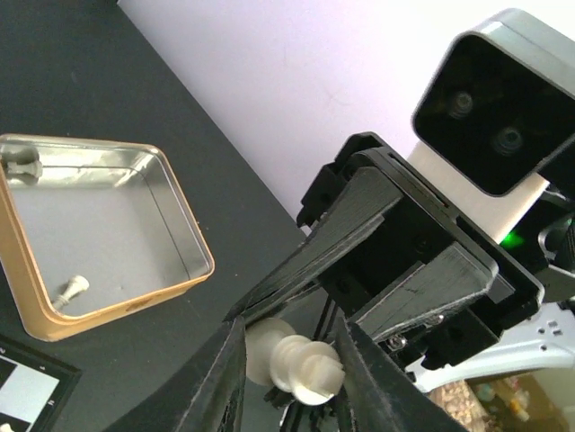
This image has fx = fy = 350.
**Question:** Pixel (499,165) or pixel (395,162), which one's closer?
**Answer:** Pixel (499,165) is nearer the lens.

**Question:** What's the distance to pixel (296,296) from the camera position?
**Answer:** The camera is 13 cm from pixel (296,296).

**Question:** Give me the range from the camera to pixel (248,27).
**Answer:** I'd say 64 cm.

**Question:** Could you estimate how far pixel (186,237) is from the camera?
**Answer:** Around 44 cm.

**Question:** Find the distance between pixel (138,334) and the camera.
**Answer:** That's 37 cm.

